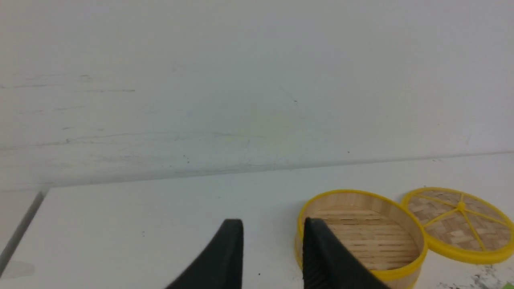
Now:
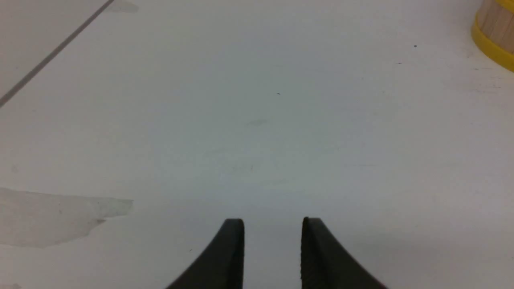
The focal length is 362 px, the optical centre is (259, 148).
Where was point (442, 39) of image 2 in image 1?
[279, 270]
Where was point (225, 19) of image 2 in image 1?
[118, 277]
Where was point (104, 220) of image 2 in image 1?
out of view
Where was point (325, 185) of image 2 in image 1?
out of view
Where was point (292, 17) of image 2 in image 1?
[172, 264]
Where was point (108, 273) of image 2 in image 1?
out of view
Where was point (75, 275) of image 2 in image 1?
out of view
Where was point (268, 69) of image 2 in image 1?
out of view
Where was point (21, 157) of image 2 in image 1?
out of view
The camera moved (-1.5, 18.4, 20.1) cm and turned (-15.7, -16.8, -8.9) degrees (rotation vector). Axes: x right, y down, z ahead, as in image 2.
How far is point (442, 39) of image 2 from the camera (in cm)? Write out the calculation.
In image 1: (279, 270)
Lens distortion: small
With the camera's turn undone = (279, 270) rotated by (15.7, 16.8, 8.9) degrees = (374, 180)
Disparity in y = 180 - 39 = 141 px
Pixels from centre = 180 - 148 = 32 px
Depth = (focal length * move down - pixels from centre * move ahead) / disparity = (362 * 18.4 - 32 * 20.1) / 141 = (6660.8 - 643.2) / 141 = 6017.6 / 141 = 42.7 cm
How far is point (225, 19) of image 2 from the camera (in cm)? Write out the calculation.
In image 1: (118, 277)
Lens distortion: small
With the camera's turn undone = (118, 277) rotated by (15.7, 16.8, 8.9) degrees = (226, 155)
Disparity in y = 155 - 19 = 136 px
Pixels from centre = 155 - 148 = 7 px
Depth = (focal length * move down - pixels from centre * move ahead) / disparity = (362 * 18.4 - 7 * 20.1) / 136 = (6660.8 - 140.7) / 136 = 6520.1 / 136 = 47.9 cm
